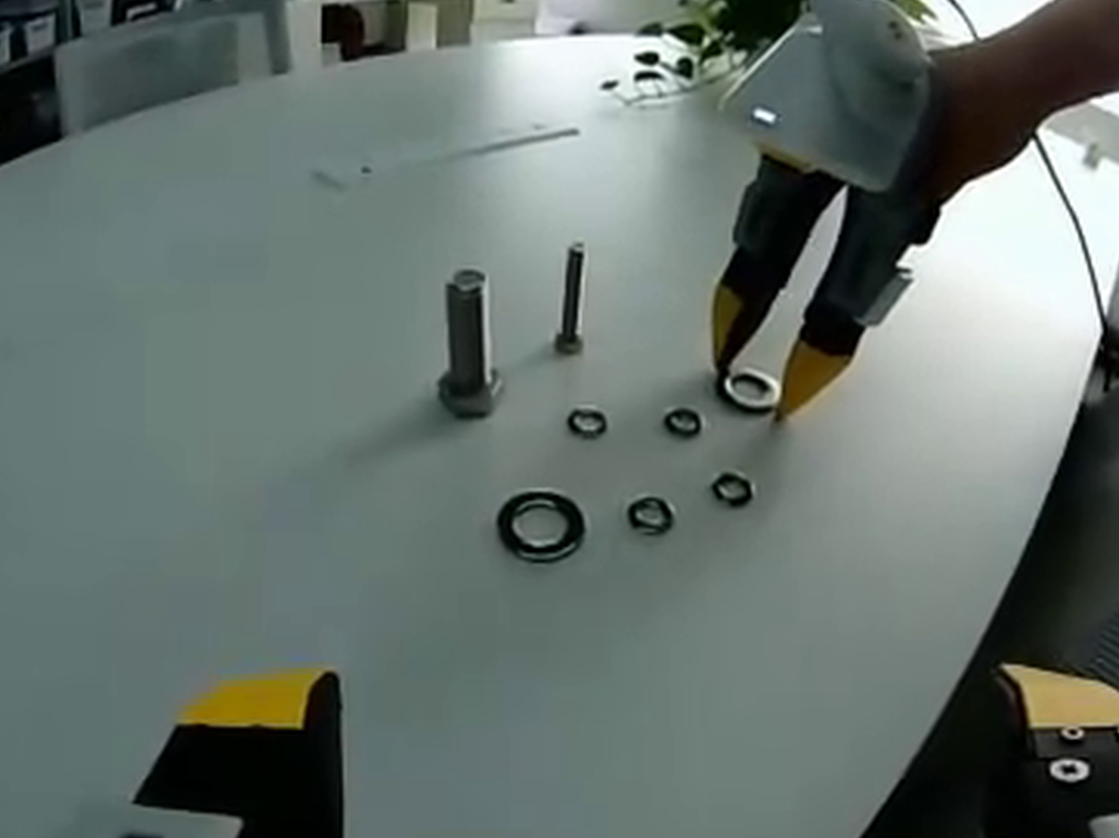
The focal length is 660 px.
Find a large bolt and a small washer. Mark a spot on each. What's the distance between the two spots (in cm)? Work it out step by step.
Large bolt: at (468, 384), depth ≈ 29.9 cm
Small washer: at (536, 551), depth ≈ 25.0 cm
Gap across the image ≈ 7.8 cm
Depth gap = 29.9 - 25.0 = 4.9 cm
Distance = sqrt(gap across the image^2 + depth gap^2) = sqrt(7.8^2 + 4.9^2) = 9.2 cm
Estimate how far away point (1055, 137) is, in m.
1.521
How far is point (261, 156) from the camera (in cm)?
56.9
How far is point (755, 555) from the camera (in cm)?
26.4
